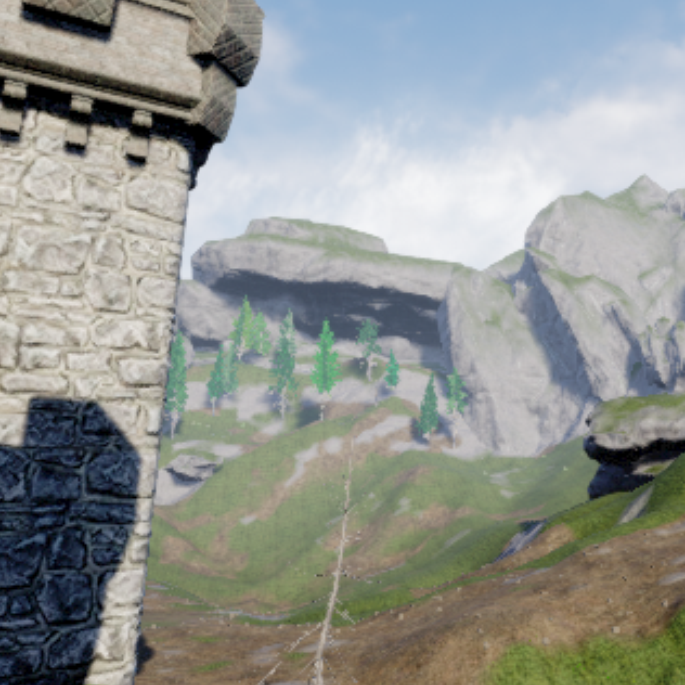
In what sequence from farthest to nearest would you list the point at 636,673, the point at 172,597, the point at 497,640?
the point at 172,597 > the point at 497,640 > the point at 636,673

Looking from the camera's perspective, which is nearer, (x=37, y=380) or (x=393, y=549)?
(x=37, y=380)

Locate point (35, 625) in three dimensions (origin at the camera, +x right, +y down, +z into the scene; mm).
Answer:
(-4477, 4209, 12259)

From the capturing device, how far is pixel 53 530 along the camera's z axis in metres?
12.5

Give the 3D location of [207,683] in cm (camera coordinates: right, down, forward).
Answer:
(-441, 1198, 2771)

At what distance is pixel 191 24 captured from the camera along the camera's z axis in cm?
1375

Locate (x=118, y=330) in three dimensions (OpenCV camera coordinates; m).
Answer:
(-3.76, -0.30, 13.16)

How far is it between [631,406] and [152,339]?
49.6 m

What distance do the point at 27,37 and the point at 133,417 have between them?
268 inches

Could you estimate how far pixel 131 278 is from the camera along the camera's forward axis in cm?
1333

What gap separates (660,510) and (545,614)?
14271 mm

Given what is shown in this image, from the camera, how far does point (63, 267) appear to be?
1297cm

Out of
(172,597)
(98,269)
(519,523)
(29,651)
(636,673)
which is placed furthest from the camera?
(519,523)

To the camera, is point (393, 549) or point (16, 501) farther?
point (393, 549)

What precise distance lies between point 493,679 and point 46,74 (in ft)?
72.8

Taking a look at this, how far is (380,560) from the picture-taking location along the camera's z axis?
8087cm

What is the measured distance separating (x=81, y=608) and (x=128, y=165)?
7.52 m

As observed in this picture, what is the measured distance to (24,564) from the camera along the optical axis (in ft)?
40.3

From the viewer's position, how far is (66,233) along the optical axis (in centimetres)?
1304

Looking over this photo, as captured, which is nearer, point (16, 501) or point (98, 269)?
point (16, 501)

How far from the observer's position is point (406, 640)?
28559 millimetres

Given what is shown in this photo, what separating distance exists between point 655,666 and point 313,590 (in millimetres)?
59721

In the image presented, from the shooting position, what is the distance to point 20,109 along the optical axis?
1287cm
